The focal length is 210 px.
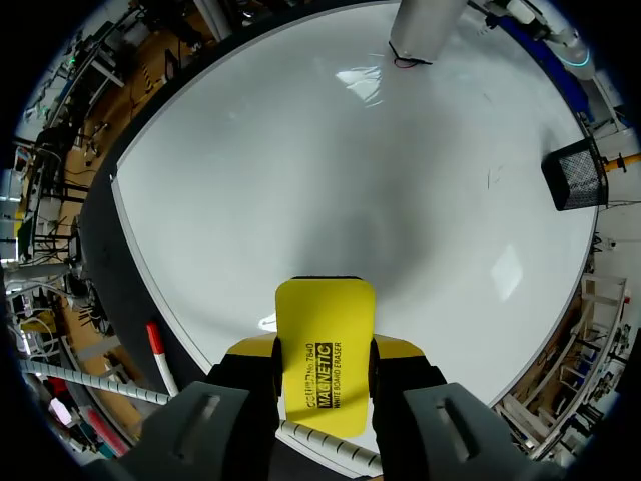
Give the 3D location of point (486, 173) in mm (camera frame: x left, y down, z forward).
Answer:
(-161, -71, 157)

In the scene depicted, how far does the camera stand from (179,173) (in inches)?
6.48

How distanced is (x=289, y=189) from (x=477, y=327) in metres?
0.219

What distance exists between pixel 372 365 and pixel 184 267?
0.577ft

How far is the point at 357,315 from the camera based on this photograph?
0.094 meters

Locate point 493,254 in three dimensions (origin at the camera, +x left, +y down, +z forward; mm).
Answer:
(-163, 9, 158)

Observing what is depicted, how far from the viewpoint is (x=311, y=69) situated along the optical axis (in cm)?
16.1

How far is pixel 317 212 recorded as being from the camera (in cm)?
16.2

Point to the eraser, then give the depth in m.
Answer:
[325, 311], 0.094 m

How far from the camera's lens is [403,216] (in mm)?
160

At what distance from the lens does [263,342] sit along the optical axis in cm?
8.7

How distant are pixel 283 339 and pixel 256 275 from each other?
0.271ft

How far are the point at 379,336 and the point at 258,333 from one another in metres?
0.111

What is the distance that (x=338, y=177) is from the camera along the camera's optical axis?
0.529 ft

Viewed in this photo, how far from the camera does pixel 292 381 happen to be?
0.088 metres
